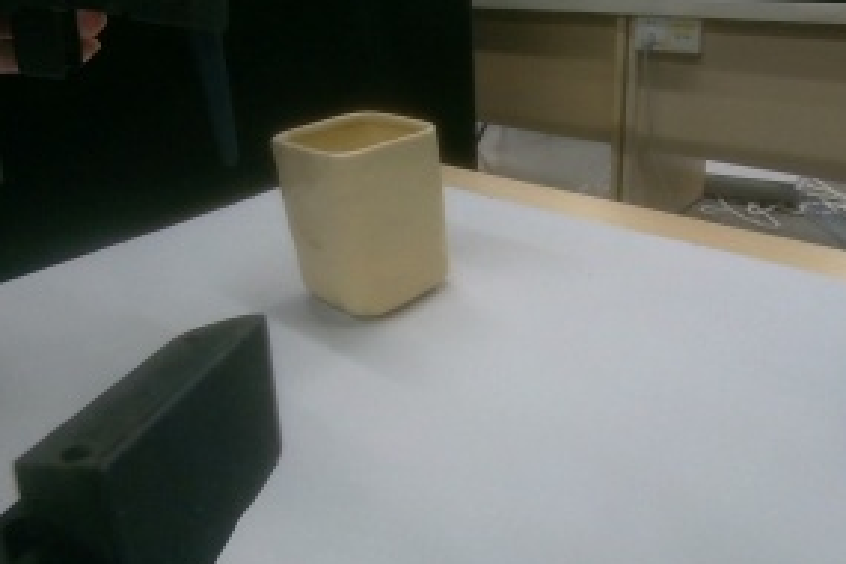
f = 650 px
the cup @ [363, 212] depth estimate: 14.6 inches
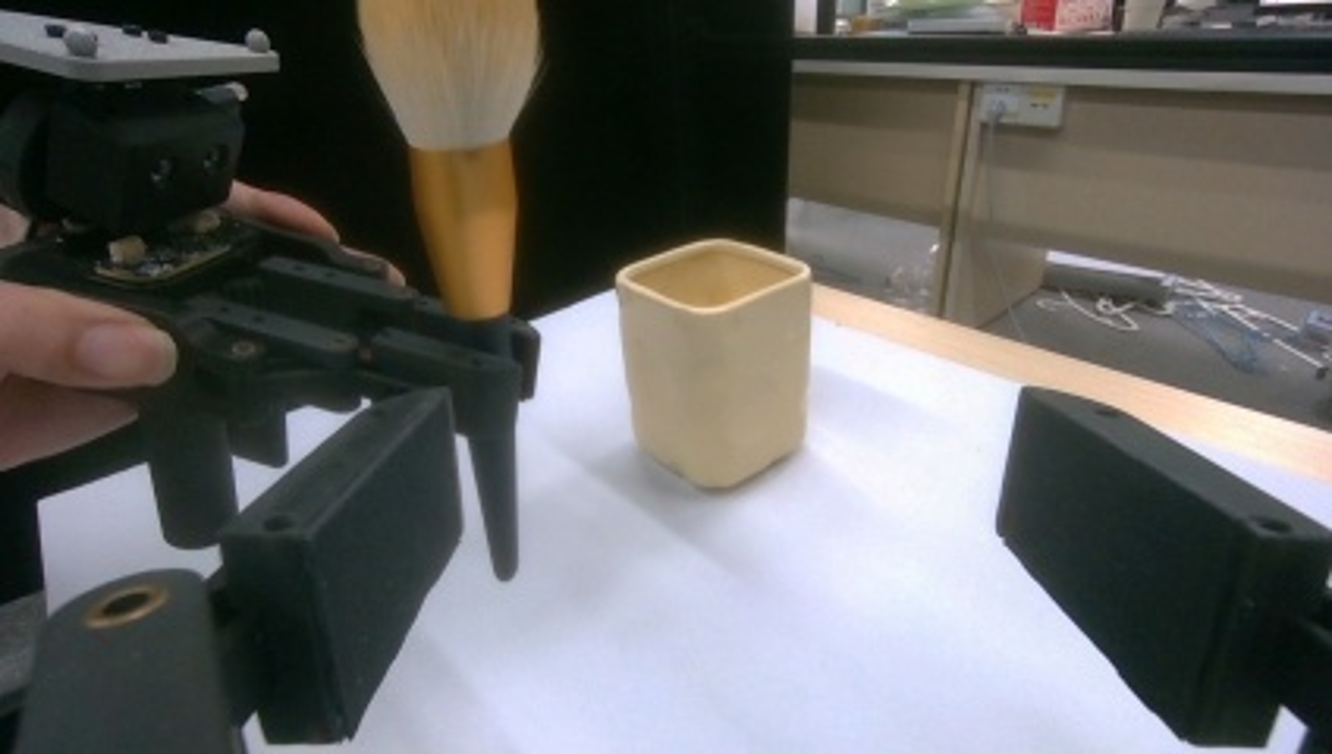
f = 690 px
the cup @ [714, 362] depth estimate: 12.7 inches
